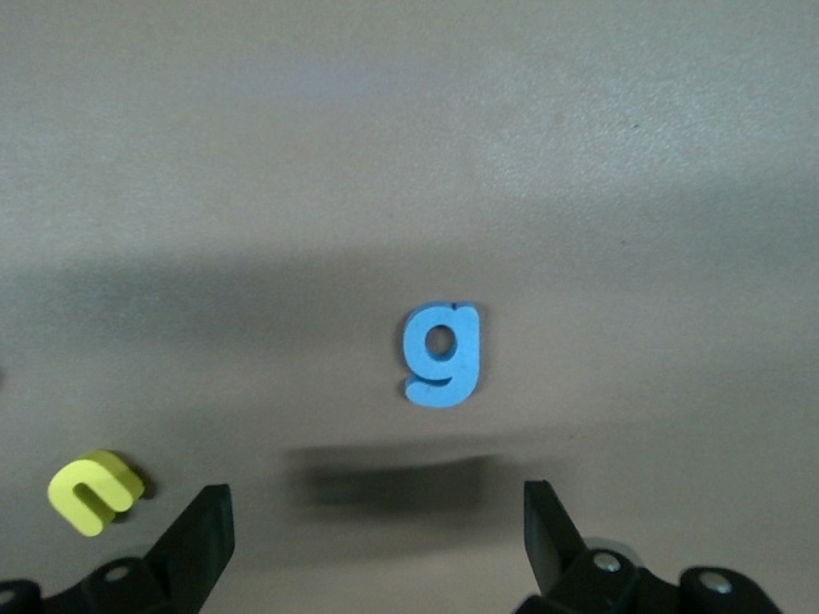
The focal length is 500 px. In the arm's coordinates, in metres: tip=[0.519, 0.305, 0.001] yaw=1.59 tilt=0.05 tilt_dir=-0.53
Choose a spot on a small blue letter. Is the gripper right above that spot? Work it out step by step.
Small blue letter: at (442, 383)
Spot straight below the gripper: (381, 480)
Error right in the picture ≈ 0.021 m
Error up in the picture ≈ 0.036 m
Picture right, in the arm's axes = (cos(yaw), sin(yaw)) = (cos(1.59), sin(1.59)) = (-0.019, 1.000)
Picture up, in the arm's axes = (-sin(yaw), cos(yaw)) = (-1.000, -0.019)
Move = error right × picture right + error up × picture up = 0.021 × (-0.019, 1.000) + 0.036 × (-1.000, -0.019) = (-0.036, 0.020) m
Target = tip + move = (0.519, 0.305) + (-0.036, 0.020) = (0.483, 0.325) m
Length of the move = √((-0.036)² + 0.020²) = 0.041 m
Lined up (within 0.02 m)? 0.041 ≥ 0.02, so no
